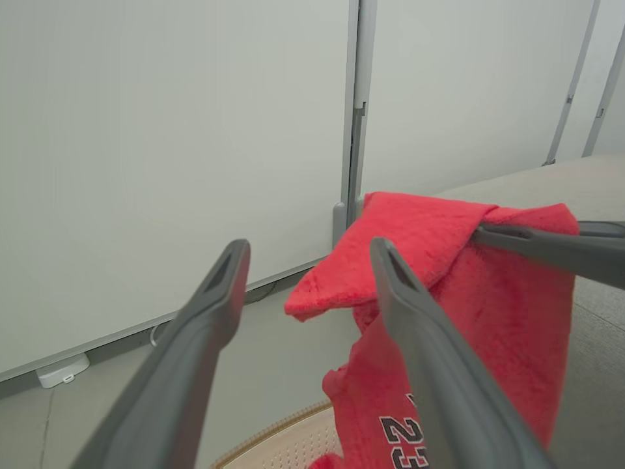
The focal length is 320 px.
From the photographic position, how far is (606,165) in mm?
720

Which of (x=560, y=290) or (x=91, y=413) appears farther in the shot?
(x=91, y=413)

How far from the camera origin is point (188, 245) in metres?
0.692

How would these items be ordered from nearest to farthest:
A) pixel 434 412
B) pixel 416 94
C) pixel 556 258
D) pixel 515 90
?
pixel 434 412
pixel 556 258
pixel 416 94
pixel 515 90

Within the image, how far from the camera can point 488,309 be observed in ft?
0.584

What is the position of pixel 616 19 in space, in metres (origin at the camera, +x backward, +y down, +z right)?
(-1.028, -0.779, 1.099)

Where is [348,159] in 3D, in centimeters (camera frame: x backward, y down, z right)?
(-83.0, -19.7, 9.7)

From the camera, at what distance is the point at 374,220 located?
196 mm

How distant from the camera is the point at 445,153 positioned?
1016mm

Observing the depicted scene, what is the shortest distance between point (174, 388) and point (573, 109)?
5.671 ft

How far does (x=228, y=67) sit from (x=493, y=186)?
586 millimetres

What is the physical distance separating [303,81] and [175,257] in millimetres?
469

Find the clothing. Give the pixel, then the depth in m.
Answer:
(508, 312), 0.175 m

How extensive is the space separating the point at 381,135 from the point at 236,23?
0.454 metres

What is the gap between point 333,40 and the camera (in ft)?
2.197

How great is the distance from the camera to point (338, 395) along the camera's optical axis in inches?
8.49

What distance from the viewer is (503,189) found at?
616mm

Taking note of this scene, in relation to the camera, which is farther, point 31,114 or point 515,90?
point 515,90
